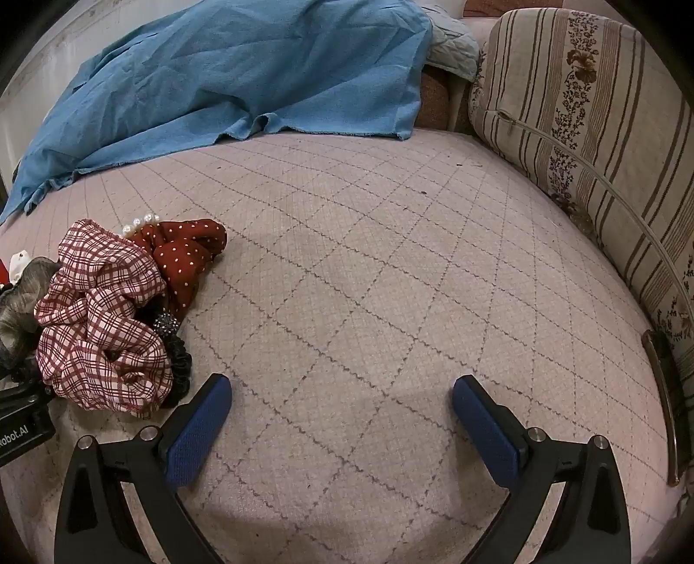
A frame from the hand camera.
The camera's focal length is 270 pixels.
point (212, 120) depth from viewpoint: 32 centimeters
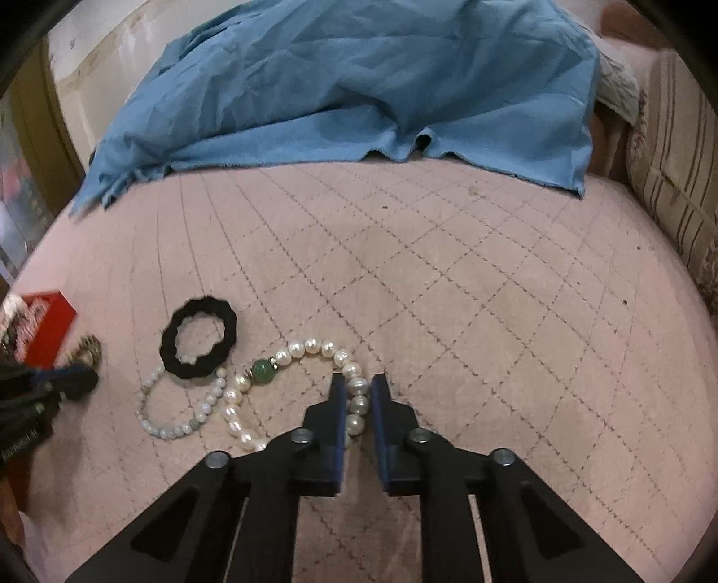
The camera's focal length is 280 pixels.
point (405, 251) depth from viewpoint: 18 centimeters
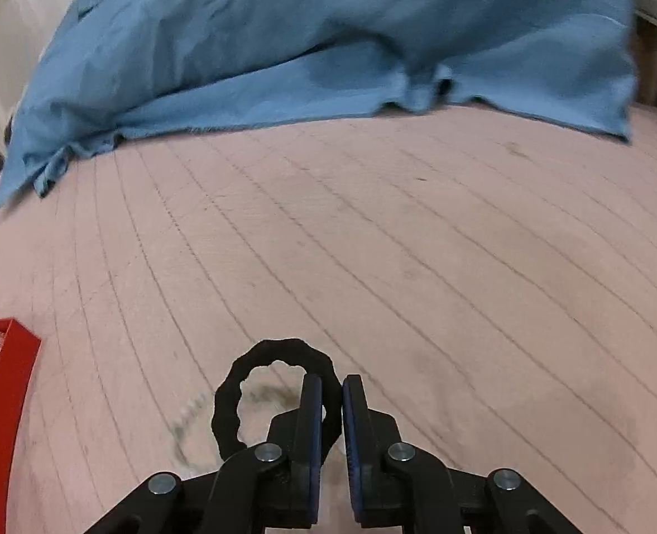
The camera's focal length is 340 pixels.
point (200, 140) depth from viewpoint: 33 centimeters
